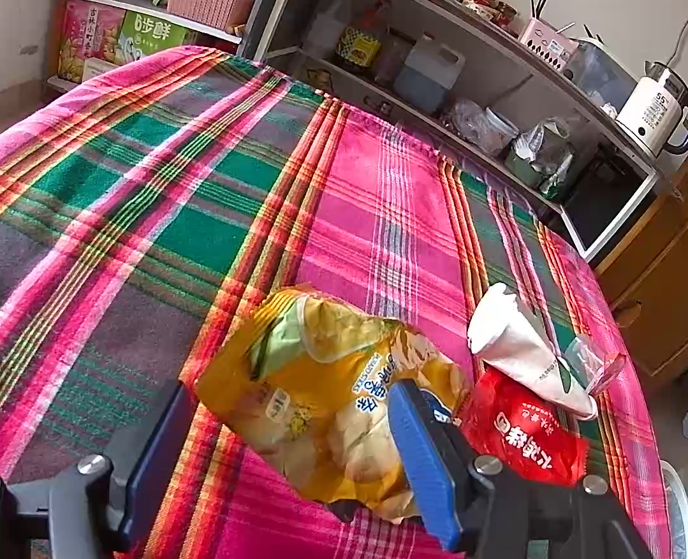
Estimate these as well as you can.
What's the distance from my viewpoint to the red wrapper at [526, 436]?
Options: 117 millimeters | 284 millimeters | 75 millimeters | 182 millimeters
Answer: 182 millimeters
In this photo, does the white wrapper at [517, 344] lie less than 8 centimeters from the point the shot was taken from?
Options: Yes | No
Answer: No
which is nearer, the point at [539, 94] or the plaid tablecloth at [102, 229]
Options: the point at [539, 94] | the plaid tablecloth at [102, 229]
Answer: the plaid tablecloth at [102, 229]
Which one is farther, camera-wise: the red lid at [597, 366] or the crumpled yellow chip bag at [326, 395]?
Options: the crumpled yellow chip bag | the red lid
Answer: the red lid
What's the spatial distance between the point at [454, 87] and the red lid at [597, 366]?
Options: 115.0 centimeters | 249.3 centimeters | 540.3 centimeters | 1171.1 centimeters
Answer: 115.0 centimeters
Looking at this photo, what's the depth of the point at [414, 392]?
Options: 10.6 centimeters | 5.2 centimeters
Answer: 10.6 centimeters
